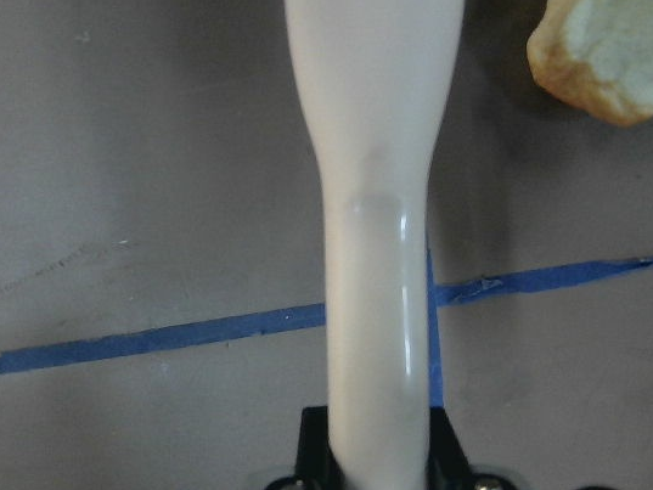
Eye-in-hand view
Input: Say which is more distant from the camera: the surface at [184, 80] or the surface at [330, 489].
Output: the surface at [184, 80]
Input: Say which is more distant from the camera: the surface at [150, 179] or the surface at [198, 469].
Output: the surface at [198, 469]
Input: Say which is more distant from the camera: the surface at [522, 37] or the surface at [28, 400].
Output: the surface at [28, 400]
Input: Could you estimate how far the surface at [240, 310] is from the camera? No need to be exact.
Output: 23 cm
